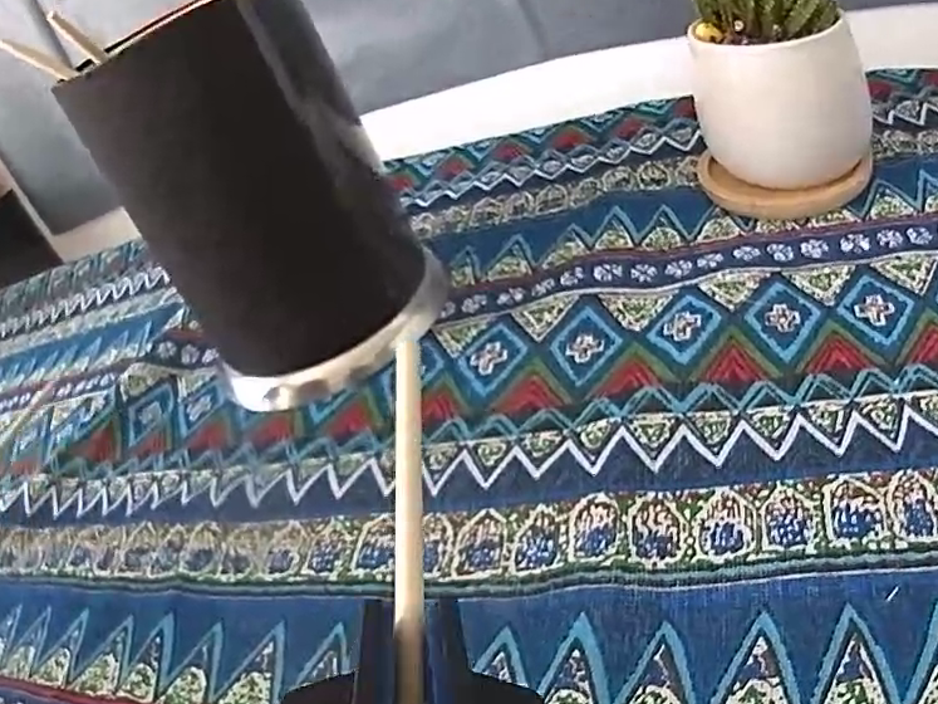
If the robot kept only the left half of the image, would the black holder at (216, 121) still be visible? Yes.
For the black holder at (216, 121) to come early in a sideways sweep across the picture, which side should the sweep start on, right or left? Left.
